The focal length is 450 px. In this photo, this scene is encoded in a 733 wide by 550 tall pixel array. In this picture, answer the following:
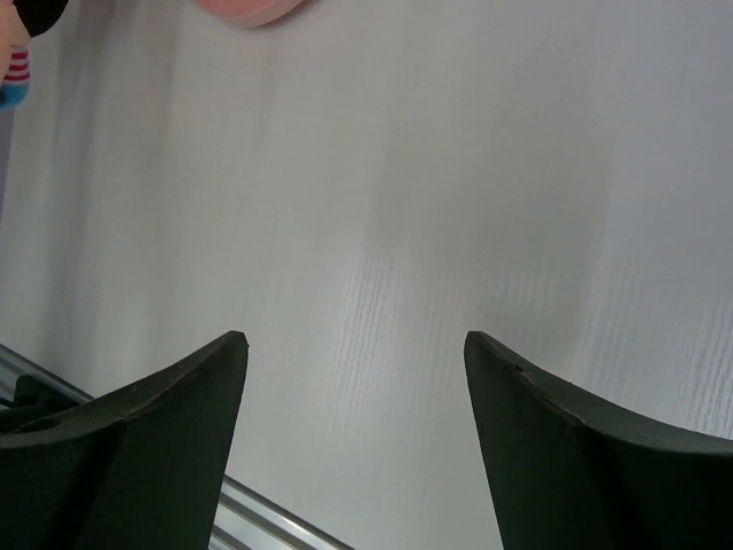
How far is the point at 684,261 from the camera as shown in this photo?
0.716 ft

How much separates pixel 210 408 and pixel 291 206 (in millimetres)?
251

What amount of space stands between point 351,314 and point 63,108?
0.472m

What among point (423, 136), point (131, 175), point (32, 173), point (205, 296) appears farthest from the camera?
point (32, 173)

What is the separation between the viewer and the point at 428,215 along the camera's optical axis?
0.945 ft

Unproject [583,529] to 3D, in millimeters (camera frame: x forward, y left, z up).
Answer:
(71, -35, -40)

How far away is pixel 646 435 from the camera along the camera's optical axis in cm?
6.7

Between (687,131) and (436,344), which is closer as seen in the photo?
(687,131)

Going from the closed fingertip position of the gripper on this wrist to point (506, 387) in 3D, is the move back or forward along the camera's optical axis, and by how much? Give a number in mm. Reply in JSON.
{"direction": "back", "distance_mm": 42}

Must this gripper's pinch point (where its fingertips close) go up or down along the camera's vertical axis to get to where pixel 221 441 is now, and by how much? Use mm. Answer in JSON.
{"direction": "down", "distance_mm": 24}

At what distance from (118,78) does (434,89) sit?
0.371 m

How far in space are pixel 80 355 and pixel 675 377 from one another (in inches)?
21.41

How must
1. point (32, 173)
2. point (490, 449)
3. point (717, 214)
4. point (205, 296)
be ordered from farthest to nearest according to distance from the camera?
point (32, 173) → point (205, 296) → point (717, 214) → point (490, 449)

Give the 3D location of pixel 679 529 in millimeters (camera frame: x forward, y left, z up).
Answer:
(54, -38, -31)

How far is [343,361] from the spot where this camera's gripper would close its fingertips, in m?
0.172

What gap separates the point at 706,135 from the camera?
21.6 cm

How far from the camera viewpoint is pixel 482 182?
271mm

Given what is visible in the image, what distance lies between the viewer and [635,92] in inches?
9.12

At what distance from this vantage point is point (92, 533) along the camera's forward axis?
0.066 m

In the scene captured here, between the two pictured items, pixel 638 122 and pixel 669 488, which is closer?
pixel 669 488

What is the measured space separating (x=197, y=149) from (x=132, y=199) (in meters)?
0.105

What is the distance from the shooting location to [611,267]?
234 mm

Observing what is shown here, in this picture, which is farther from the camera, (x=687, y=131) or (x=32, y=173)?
(x=32, y=173)

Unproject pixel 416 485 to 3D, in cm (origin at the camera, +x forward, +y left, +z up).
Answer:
(28.5, -3.2, -13.2)

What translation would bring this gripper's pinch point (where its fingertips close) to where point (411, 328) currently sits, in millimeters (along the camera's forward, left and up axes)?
(142, -33, -12)

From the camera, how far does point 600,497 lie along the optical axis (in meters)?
0.066

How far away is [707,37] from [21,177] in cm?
71.9
